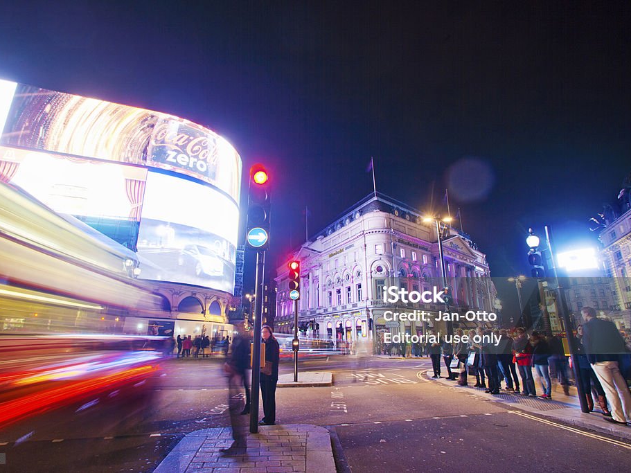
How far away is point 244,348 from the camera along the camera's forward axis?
20.3 feet

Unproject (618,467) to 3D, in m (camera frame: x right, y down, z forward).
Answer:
(3.80, 2.91, 4.11)

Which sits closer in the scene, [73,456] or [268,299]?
[73,456]

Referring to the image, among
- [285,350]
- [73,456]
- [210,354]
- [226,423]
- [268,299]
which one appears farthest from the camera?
[285,350]

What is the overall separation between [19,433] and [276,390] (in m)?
6.76

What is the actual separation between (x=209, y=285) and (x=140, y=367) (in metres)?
23.3

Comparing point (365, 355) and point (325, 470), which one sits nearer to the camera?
point (325, 470)

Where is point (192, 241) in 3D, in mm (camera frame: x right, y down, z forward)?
(-13689, 575, 34317)

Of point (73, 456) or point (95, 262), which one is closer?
point (73, 456)

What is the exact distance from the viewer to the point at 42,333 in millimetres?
7006

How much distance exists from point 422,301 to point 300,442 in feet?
176

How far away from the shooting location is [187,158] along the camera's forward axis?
122 ft

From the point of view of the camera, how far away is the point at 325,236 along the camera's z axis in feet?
205

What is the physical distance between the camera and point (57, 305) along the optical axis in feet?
24.9

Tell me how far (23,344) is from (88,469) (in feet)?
14.1

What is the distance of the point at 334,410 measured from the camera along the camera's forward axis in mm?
7429

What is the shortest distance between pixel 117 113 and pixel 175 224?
1466 cm

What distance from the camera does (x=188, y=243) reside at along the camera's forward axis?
34.0m

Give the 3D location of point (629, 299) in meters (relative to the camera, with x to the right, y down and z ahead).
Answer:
(48.60, 9.85, 50.97)

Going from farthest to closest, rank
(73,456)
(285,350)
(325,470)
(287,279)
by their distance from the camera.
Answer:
(287,279), (285,350), (73,456), (325,470)

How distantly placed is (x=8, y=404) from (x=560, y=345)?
1447cm

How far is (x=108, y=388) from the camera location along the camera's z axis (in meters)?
10.9

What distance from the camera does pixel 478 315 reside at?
2309 inches
